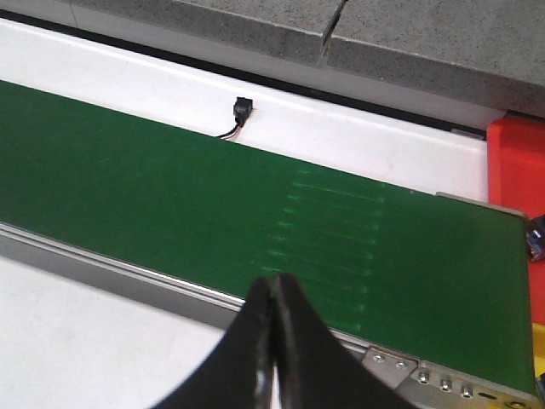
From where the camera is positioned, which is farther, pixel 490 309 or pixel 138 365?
pixel 138 365

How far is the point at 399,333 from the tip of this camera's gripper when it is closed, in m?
0.209

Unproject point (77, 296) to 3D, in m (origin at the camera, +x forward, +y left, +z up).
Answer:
(0.373, 0.170, -0.090)

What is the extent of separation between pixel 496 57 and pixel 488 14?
0.317 ft

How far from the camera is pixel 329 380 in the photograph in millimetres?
67

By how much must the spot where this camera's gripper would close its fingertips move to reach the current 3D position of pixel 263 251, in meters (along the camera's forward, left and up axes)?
(0.213, 0.008, -0.013)

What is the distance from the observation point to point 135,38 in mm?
588

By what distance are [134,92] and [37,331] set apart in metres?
0.312

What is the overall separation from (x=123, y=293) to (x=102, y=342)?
0.138 ft

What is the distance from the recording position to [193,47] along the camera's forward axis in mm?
566

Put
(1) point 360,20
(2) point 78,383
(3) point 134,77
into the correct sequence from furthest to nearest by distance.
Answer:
(3) point 134,77
(1) point 360,20
(2) point 78,383

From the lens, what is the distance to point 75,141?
39.3 cm

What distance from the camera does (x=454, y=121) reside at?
52.2 centimetres

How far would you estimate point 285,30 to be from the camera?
483 mm

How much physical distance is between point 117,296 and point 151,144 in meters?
0.141

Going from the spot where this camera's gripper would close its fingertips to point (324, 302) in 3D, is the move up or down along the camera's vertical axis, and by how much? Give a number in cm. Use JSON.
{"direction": "down", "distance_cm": 4.6}

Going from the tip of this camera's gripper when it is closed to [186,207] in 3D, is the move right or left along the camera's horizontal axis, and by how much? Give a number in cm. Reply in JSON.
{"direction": "left", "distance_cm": 7.3}

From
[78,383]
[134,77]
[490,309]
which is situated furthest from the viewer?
[134,77]

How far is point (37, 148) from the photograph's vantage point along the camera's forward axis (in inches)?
15.18

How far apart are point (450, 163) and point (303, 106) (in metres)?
0.191

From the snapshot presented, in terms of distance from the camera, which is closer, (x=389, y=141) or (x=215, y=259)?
(x=215, y=259)

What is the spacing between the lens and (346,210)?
14.05 inches

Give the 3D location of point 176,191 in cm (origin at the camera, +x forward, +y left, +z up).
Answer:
(36.2, 8.0, 0.3)

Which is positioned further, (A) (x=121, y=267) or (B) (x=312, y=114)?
(B) (x=312, y=114)

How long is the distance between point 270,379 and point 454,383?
10.23 inches

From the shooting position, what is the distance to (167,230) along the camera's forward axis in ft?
1.108

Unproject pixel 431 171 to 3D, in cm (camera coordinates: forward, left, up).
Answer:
(48.1, -18.4, 2.6)
